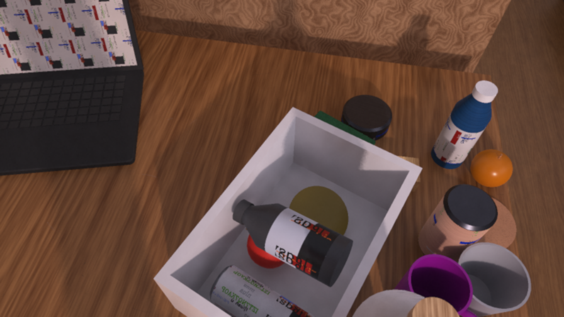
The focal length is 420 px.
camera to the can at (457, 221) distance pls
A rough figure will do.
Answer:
Approximately 20 inches
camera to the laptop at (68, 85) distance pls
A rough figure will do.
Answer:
Approximately 30 inches
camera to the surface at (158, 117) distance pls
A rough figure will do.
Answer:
Approximately 29 inches
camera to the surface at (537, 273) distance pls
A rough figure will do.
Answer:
Approximately 59 inches
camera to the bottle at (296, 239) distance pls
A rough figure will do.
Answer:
Approximately 19 inches
